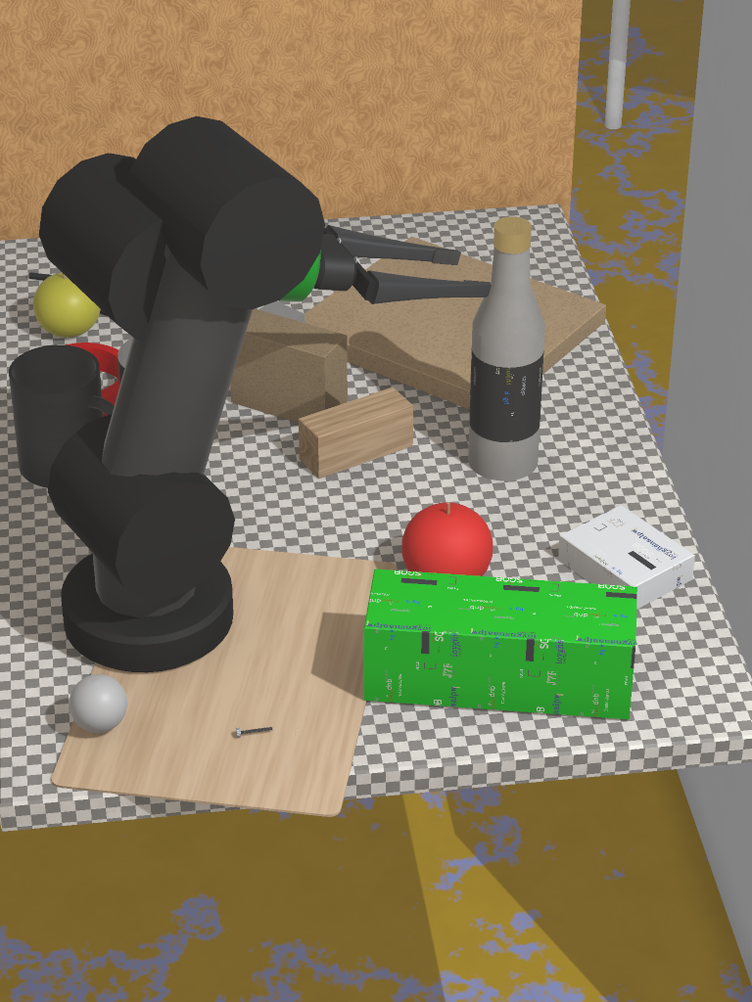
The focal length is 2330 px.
A string stretched from point (479, 272) to the box near (290, 367) would measure 0.3 m.
A string stretched from the ball near (98, 704) to the bottle near (507, 362) would measure 0.5 m.
A string stretched from point (95, 859) to point (538, 187) would measure 0.9 m.
A string stretched from point (472, 681) to point (45, 675) would measure 0.3 m.
Point (472, 681) has a depth from the camera of 1.7 m.
The z-distance from the camera to point (95, 859) is 2.5 m.
